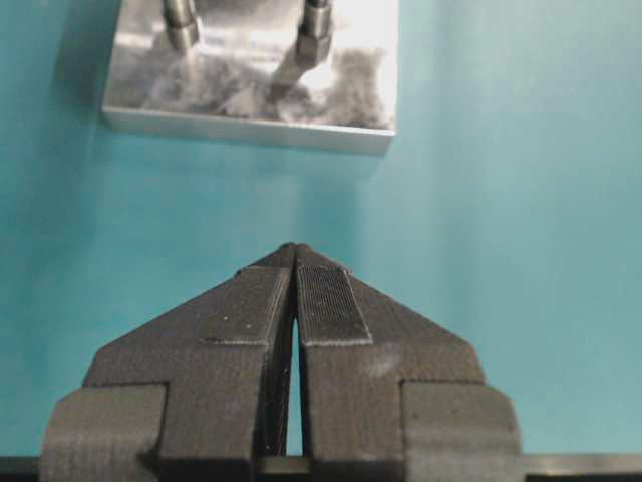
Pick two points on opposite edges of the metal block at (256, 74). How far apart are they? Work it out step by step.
True size ≈ 14.9 cm
Endpoints: (110, 72), (397, 77)
Apparent size = √((397 − 110)² + (77 − 72)²) = 287 px
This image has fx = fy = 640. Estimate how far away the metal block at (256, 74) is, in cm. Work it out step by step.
Distance = focal length × true size ÷ apparent size = 640 × 14.9 ÷ 287 = 33.2 cm
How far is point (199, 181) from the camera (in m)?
0.333
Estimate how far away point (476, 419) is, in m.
0.074
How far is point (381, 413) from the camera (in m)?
0.076
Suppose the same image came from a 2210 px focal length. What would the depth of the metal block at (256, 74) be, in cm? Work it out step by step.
Distance = focal length × true size ÷ apparent size = 2210 × 14.9 ÷ 287 = 114.7 cm
